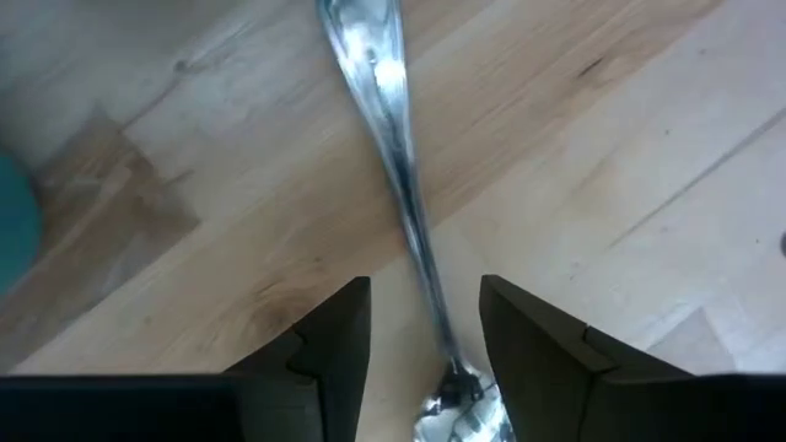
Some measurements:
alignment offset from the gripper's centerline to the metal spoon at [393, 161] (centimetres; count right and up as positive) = -1, 3
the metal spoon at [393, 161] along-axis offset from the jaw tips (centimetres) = 2
